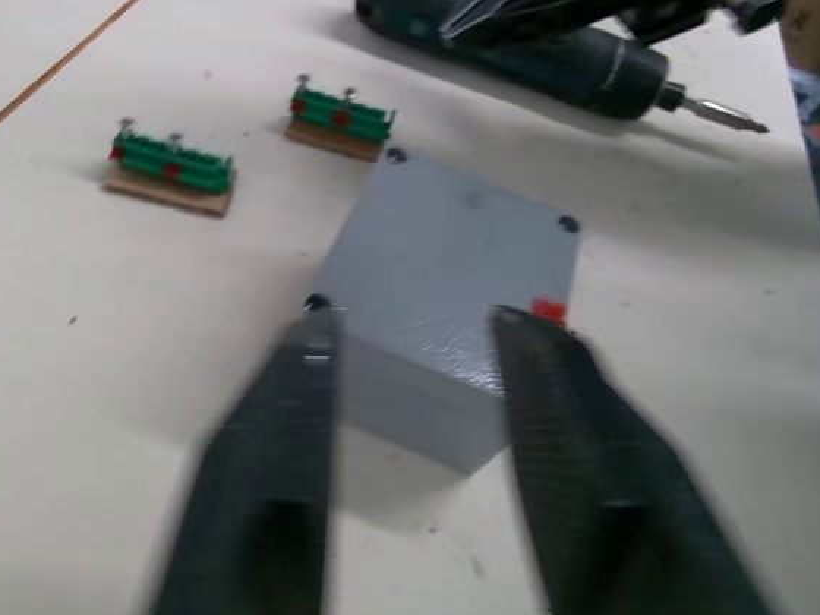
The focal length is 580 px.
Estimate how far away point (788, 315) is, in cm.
26.1
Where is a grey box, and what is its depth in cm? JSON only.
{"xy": [437, 246], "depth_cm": 17.6}
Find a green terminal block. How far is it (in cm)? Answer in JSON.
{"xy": [157, 158], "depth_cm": 23.0}
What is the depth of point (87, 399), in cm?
18.9
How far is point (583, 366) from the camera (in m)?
0.079
